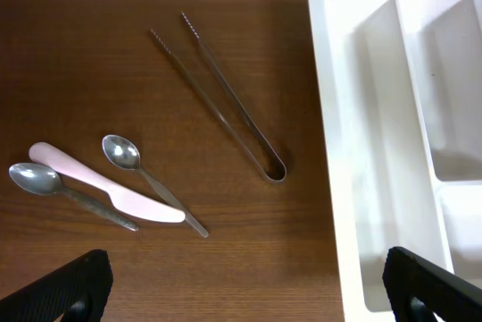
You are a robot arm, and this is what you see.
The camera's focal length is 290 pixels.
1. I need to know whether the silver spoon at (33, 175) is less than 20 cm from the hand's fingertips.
Nope.
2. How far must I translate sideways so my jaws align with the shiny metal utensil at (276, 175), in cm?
right: 2.8
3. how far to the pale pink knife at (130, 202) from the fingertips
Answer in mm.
224
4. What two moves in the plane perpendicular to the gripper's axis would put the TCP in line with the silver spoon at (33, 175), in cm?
left: 20.7 / down: 6.1
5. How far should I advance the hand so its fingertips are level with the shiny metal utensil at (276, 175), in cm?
19.2
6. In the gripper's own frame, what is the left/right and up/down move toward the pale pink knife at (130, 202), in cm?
left: 11.8 / down: 9.0
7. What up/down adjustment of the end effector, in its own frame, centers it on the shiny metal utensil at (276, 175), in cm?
down: 7.2
